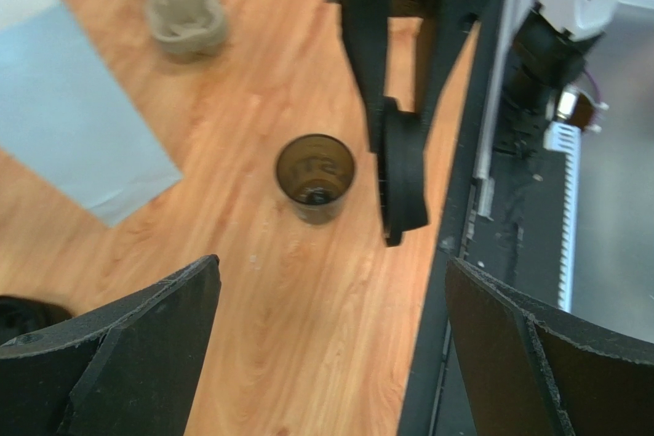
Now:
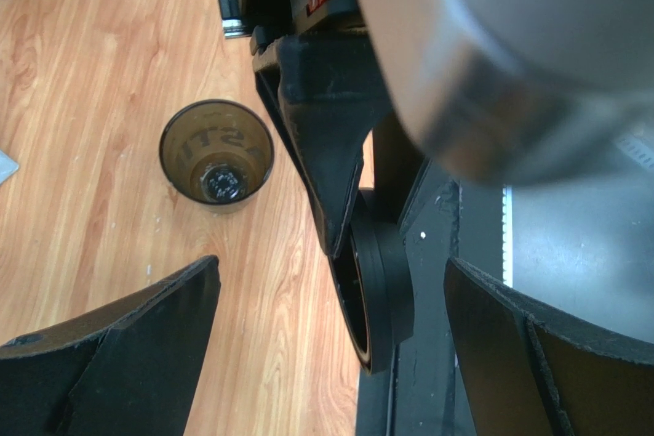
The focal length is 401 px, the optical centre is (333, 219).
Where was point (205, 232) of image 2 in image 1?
[298, 237]
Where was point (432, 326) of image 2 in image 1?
hidden
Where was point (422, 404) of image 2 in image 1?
[464, 416]
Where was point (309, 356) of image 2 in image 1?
[366, 349]
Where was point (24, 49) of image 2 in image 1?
[200, 103]
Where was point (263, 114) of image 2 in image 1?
[355, 155]
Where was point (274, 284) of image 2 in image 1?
[345, 285]
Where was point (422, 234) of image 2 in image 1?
[480, 263]
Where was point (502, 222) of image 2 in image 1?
[562, 263]
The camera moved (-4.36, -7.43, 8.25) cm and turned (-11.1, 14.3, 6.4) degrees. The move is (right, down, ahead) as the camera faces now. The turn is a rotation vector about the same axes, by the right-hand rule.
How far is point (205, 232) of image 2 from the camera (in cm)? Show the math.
Match in image 1: (298, 237)
Lens distortion: small
Corrected for the turn = (298, 237) rotated by (11.1, -14.3, -6.4) degrees = (190, 167)
Shift in y = 167 - 232 = -65 px
Pixels from centre = 167 - 219 = -52 px
Depth = (focal length * move down - pixels from centre * move ahead) / shift = (401 * (-7.43) - (-52) * 8.25) / (-65) = (-2979.43 - (-429)) / (-65) = -2550.43 / (-65) = 39.2 cm
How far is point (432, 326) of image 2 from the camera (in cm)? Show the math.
Match in image 1: hidden, so can't triangulate
Estimated depth ~ 41.7 cm
